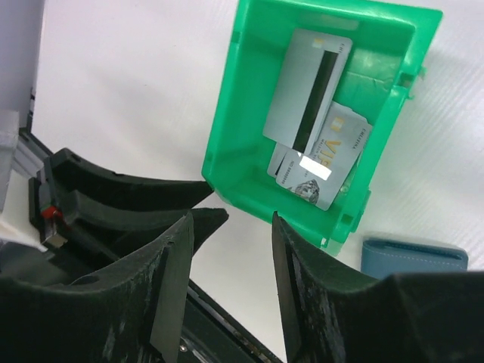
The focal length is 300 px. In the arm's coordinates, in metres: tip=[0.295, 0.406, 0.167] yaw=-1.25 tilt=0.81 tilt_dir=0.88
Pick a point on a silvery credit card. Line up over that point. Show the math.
Silvery credit card: pixel (314, 175)
Where the gripper would land: (314, 174)
Error right in the image ≈ 0.001 m
Error up in the image ≈ -0.001 m
Image right, in the arm's axes = (cos(yaw), sin(yaw)) = (cos(-1.25), sin(-1.25)) = (0.315, -0.949)
Image up, in the arm's axes = (-sin(yaw), cos(yaw)) = (0.949, 0.315)
Move = error right × image right + error up × image up = 0.001 × (0.315, -0.949) + (-0.001) × (0.949, 0.315) = (-0.001, -0.001) m
Goal = tip + move = (0.295, 0.406) + (-0.001, -0.001) = (0.294, 0.405) m
Distance to move = √((-0.001)² + (-0.001)²) = 0.001 m
Lined up before the move (within 0.02 m)? 0.001 < 0.02, so yes
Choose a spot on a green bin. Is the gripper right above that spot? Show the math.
Green bin: pixel (390, 34)
Where the gripper would land: (314, 174)
Error right in the image ≈ 0.058 m
Error up in the image ≈ 0.102 m
Image right, in the arm's axes = (cos(yaw), sin(yaw)) = (cos(-1.25), sin(-1.25)) = (0.315, -0.949)
Image up, in the arm's axes = (-sin(yaw), cos(yaw)) = (0.949, 0.315)
Move = error right × image right + error up × image up = 0.058 × (0.315, -0.949) + 0.102 × (0.949, 0.315) = (0.115, -0.023) m
Goal = tip + move = (0.295, 0.406) + (0.115, -0.023) = (0.410, 0.383) m
Distance to move = √(0.115² + (-0.023)²) = 0.117 m
Lined up (within 0.02 m)? 0.117 ≥ 0.02, so no
